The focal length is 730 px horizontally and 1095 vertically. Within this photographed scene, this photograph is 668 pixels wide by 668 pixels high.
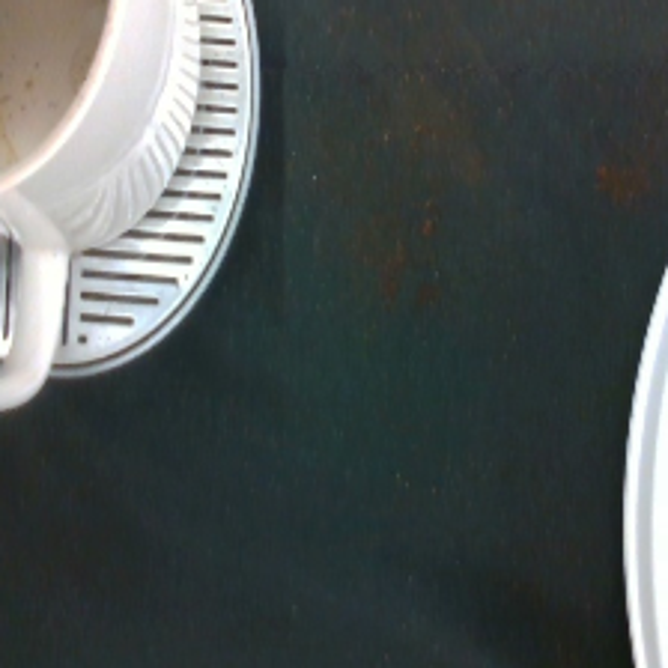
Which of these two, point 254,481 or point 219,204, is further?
point 254,481

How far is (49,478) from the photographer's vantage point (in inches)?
11.99

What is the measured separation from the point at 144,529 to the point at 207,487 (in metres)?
0.028

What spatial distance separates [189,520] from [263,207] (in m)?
0.093

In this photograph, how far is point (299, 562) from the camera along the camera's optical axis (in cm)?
30.7

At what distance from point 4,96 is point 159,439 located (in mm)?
106

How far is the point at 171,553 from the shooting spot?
1.002 ft

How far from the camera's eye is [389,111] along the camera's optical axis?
31.1 cm

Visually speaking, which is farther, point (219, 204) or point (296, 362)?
point (296, 362)

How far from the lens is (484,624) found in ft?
1.008

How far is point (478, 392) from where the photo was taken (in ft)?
1.016

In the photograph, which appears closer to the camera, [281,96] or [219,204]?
[219,204]

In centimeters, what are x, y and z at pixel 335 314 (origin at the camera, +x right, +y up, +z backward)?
(-0.4, 0.6, -30.9)

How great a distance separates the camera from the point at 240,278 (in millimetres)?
309

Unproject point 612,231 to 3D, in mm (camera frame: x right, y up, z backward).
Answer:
(113, 29, -311)

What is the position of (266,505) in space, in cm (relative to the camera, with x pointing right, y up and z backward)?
(-3.3, -4.8, -30.7)

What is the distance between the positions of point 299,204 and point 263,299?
3.1 centimetres

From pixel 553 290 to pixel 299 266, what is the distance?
0.353 ft

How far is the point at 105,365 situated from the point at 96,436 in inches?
1.21

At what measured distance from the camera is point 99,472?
1.002 feet

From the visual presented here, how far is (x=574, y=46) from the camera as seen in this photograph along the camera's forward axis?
0.313m
